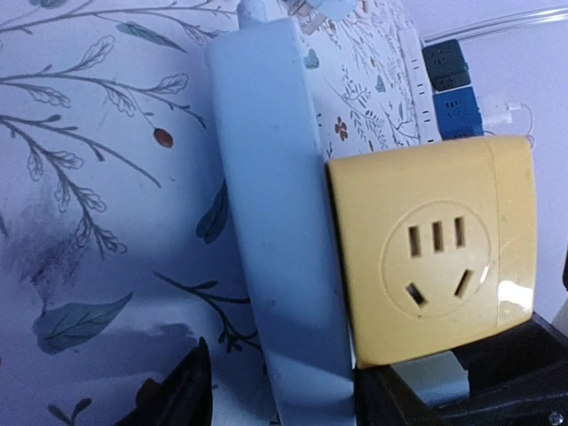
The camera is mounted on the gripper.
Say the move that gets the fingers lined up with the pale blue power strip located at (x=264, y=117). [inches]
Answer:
0.2 inches left and 3.0 inches up
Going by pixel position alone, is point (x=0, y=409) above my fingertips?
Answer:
no
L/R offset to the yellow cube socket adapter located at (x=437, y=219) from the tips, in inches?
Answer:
1.5 inches right
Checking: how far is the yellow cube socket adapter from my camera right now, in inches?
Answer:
approximately 2.6 inches
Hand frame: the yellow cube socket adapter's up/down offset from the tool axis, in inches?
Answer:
2.2 inches up
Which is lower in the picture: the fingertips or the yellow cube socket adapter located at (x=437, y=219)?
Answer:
the fingertips
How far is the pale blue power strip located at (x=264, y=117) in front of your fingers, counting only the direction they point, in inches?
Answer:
approximately 0.6 inches
